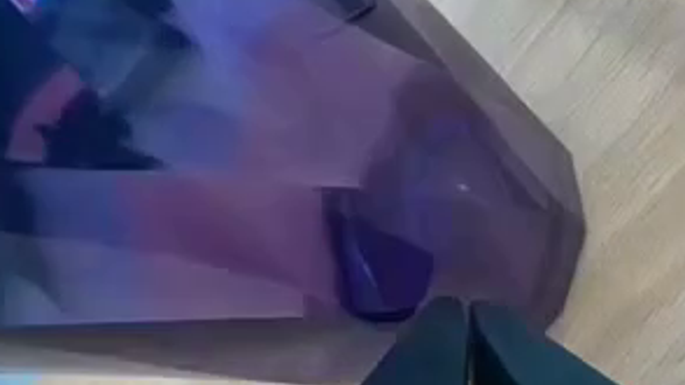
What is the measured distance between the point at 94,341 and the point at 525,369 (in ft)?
0.171

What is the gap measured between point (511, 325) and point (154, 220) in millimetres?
46

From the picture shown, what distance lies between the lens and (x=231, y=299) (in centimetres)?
10.0

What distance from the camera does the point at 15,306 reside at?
0.090 m

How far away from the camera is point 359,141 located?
107 mm

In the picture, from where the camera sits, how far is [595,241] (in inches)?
5.64

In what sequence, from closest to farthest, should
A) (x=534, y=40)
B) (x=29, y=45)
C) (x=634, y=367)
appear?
1. (x=29, y=45)
2. (x=634, y=367)
3. (x=534, y=40)

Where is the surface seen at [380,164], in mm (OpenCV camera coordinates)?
(6, -4, 109)

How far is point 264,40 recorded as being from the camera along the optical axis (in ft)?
0.336

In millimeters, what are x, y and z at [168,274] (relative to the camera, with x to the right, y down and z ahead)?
(-21, 10, 96)

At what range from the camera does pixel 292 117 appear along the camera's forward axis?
103 millimetres

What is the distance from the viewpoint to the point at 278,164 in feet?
0.332

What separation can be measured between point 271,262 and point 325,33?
3.3 centimetres

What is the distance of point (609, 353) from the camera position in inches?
5.28

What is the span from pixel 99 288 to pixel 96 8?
3.4cm

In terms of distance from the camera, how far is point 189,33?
0.098 meters

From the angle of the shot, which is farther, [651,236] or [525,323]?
[651,236]

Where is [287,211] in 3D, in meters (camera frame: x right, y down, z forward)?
(-0.007, 0.002, 0.102)

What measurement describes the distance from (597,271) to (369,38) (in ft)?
0.216

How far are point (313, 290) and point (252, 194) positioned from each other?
0.052 ft

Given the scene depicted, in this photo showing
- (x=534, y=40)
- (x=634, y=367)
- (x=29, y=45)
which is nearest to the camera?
(x=29, y=45)

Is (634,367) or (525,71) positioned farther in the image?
(525,71)

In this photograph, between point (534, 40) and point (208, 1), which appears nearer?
point (208, 1)
